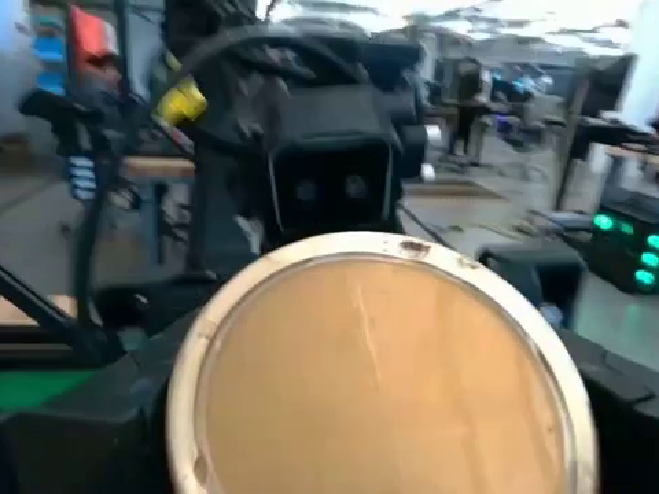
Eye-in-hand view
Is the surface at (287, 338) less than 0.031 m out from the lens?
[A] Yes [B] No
[B]

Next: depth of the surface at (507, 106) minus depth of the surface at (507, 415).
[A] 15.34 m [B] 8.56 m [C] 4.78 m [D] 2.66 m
[C]

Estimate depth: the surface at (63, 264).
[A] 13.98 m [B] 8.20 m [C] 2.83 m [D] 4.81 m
[C]

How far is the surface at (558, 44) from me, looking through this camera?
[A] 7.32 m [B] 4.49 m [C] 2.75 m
[B]

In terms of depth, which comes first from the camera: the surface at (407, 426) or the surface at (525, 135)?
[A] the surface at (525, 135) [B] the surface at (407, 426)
[B]

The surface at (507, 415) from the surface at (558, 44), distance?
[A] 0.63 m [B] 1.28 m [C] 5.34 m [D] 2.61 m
[C]

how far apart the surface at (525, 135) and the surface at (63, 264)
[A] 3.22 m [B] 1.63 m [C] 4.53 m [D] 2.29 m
[C]

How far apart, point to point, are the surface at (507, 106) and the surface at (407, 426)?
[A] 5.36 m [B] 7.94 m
[A]

